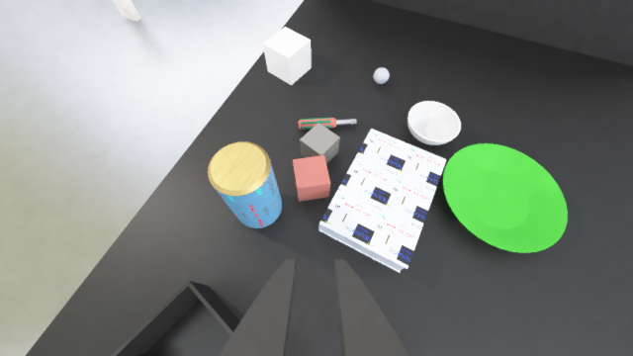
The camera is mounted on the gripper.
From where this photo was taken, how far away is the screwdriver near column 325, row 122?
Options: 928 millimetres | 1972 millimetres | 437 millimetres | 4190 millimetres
437 millimetres
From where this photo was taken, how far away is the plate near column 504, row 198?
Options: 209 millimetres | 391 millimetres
391 millimetres
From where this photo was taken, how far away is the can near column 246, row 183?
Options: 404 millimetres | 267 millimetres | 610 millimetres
267 millimetres
